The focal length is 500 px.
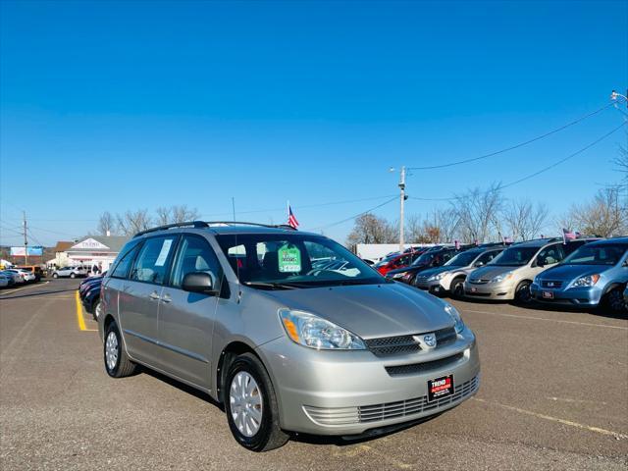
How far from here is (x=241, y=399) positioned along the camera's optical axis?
3.77 m

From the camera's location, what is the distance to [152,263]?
5508 millimetres

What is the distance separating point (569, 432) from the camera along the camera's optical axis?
4035mm

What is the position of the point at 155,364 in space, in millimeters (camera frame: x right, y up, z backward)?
(-1607, -1309, -5051)

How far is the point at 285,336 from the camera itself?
3480mm

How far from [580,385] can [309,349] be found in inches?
142

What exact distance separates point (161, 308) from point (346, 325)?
2.25m

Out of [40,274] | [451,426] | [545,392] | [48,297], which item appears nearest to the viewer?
[451,426]

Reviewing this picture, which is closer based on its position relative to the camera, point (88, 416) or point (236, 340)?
point (236, 340)

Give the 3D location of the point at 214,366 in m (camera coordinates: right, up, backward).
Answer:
(-0.81, -1.07, -4.07)

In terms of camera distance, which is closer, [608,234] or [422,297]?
[422,297]

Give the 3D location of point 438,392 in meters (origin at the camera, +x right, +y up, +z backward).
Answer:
(0.88, -1.10, -3.52)

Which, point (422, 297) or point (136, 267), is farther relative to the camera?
point (136, 267)

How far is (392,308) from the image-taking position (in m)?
3.78

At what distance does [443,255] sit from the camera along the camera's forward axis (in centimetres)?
1953

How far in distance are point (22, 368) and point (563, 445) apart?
21.4 feet

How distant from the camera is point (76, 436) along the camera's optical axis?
4152 millimetres

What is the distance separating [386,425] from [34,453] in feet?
8.88

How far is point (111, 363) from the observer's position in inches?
240

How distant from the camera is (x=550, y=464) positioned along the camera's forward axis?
3447 millimetres

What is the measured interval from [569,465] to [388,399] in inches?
53.8

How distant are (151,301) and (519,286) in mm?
10493

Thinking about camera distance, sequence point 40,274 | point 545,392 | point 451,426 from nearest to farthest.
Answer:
point 451,426 < point 545,392 < point 40,274
